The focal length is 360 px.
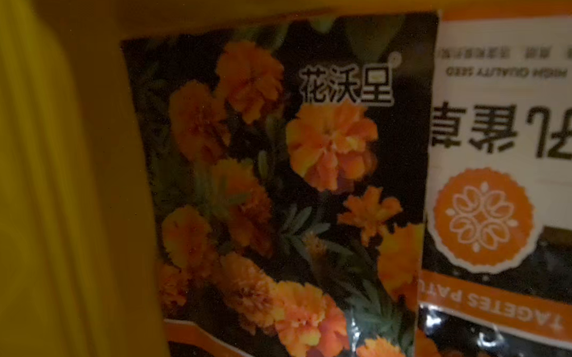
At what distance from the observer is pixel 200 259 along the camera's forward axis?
0.142 metres

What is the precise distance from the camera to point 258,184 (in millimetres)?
119

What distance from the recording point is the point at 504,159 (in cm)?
7.8

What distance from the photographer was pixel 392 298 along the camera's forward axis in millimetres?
98

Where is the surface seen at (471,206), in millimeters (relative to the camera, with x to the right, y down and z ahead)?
(47, 7, 84)

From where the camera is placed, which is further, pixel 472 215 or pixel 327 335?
pixel 327 335

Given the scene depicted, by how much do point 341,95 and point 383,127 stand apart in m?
0.014

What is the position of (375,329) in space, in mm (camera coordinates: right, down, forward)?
(28, 43, 103)

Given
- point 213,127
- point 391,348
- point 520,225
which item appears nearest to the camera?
point 520,225

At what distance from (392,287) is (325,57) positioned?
0.063m

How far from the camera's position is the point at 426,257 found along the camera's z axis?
9.2 centimetres

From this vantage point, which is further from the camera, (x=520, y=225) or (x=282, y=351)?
(x=282, y=351)

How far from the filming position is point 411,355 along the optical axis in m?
0.098

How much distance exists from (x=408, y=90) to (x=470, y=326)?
6.1 cm

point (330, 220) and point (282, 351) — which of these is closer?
point (330, 220)

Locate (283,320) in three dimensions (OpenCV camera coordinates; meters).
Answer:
(0.000, 0.047, 0.124)

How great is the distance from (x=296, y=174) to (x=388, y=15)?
0.159ft

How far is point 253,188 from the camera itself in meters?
0.121

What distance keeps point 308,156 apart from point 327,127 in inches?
0.40

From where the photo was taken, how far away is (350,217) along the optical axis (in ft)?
0.334

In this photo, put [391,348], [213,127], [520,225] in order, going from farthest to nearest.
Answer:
1. [213,127]
2. [391,348]
3. [520,225]

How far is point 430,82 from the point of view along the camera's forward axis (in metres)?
0.085

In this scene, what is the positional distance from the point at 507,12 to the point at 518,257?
53mm
